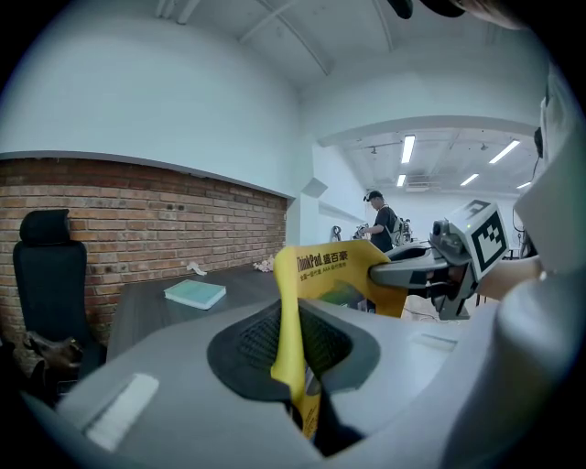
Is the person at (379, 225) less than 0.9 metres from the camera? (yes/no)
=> No
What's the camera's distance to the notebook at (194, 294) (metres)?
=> 0.501 metres
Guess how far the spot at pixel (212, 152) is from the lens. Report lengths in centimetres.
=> 76.5 centimetres
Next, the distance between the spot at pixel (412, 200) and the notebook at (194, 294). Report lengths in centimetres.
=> 719.3 centimetres
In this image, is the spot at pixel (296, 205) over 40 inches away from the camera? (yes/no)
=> Yes
